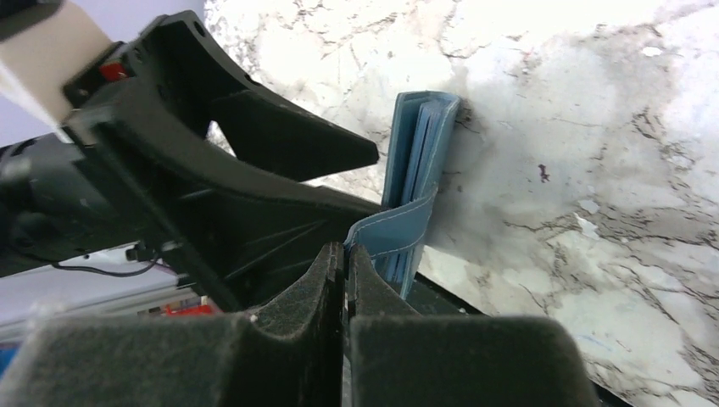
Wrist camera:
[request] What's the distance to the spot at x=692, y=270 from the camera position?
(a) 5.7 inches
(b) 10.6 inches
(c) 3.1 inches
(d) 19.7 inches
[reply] a
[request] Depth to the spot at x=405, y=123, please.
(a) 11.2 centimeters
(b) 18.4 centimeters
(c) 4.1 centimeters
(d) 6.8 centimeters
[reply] b
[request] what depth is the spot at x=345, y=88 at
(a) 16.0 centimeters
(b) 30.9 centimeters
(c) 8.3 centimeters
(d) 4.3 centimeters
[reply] b
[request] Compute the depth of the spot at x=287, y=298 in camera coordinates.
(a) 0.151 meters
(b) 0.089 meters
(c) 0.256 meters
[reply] b
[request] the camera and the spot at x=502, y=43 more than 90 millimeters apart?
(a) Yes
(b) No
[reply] a
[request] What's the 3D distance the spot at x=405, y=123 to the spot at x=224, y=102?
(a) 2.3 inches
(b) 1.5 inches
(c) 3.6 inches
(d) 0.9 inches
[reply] c
